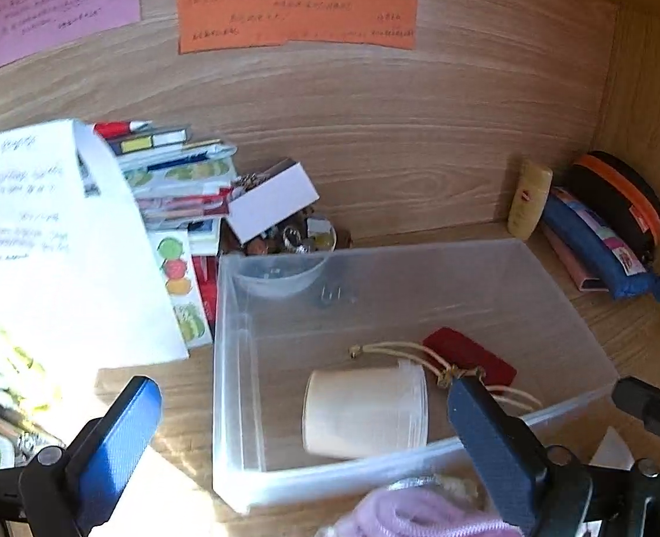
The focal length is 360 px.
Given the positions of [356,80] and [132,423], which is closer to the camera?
[132,423]

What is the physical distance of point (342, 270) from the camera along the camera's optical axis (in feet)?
0.982

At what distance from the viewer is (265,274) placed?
0.891ft

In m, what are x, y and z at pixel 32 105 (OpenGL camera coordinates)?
(-0.291, 0.167, -0.238)

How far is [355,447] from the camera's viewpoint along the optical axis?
0.662 feet

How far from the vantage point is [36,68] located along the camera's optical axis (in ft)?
0.709

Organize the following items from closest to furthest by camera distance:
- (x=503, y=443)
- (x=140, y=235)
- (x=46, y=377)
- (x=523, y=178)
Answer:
(x=503, y=443) → (x=140, y=235) → (x=46, y=377) → (x=523, y=178)

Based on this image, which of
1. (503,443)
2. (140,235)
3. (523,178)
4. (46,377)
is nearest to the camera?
(503,443)

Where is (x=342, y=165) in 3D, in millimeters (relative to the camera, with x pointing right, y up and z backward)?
(12, 94, -319)

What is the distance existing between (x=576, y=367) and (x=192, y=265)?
308 mm

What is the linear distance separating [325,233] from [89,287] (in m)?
0.195

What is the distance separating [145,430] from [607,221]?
0.467 meters

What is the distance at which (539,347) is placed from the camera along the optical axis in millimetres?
282

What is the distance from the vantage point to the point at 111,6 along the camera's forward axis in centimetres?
20.0

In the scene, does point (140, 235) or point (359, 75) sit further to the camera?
point (359, 75)

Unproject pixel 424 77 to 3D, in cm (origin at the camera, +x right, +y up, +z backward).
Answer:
(8.2, 16.1, -26.7)

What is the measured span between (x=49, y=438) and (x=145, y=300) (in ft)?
0.561

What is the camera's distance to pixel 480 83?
0.881ft

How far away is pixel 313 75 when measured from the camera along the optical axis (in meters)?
0.265

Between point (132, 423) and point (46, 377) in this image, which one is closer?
point (132, 423)

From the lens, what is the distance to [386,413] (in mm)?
209

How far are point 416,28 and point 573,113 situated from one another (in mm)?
186

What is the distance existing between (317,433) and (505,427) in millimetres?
157
